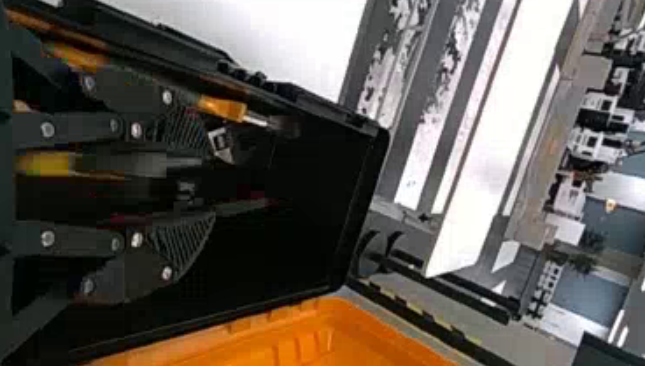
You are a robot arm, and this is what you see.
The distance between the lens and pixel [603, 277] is 32.4 ft.
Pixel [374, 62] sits 6.1 ft from the camera.
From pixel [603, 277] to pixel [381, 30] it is 37.1 ft.
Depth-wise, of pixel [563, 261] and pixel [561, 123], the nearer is pixel [561, 123].
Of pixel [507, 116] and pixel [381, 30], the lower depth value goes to pixel [507, 116].
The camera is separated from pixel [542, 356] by 7.0 ft.
